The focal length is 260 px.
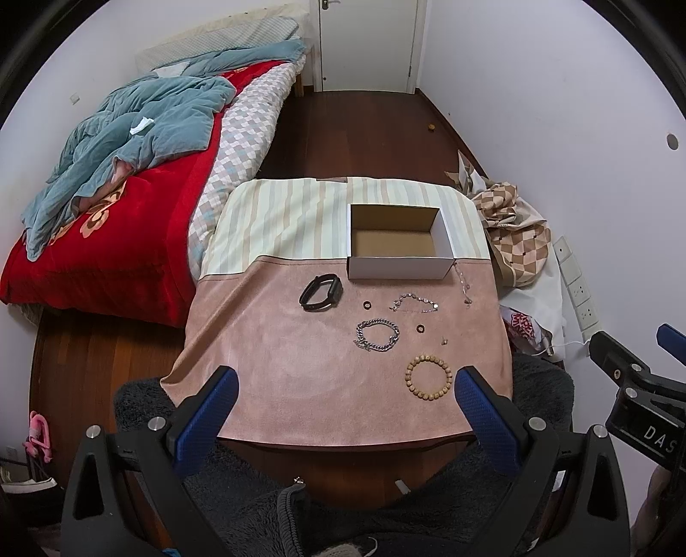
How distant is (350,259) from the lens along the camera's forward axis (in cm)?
41.3

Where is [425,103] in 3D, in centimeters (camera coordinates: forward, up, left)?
(177.9, 161.8, -69.9)

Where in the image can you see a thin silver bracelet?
[413,303]

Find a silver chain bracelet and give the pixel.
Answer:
[377,335]

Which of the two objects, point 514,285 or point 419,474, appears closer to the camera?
point 419,474

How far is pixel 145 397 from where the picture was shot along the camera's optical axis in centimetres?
30.2

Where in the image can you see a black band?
(321, 291)

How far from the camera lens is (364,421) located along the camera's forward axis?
0.35 meters

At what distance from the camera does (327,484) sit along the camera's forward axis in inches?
25.51

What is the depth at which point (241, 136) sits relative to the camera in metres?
0.68

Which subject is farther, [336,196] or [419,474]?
[419,474]

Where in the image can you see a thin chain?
(463, 282)

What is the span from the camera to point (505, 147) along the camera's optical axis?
0.97m

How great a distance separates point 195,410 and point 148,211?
0.62m

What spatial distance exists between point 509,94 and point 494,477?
1.42m

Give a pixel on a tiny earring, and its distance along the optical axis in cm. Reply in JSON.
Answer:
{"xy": [445, 341], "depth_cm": 40.9}

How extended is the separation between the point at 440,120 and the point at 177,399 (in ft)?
7.18

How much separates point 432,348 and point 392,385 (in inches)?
3.59

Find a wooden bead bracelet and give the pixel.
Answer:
[428,381]

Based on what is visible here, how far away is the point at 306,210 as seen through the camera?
1.735ft

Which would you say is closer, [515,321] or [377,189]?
[377,189]

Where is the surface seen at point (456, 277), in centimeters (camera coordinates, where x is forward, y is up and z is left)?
(47.3, 2.6, -21.3)

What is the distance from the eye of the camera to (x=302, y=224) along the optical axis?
50.2cm
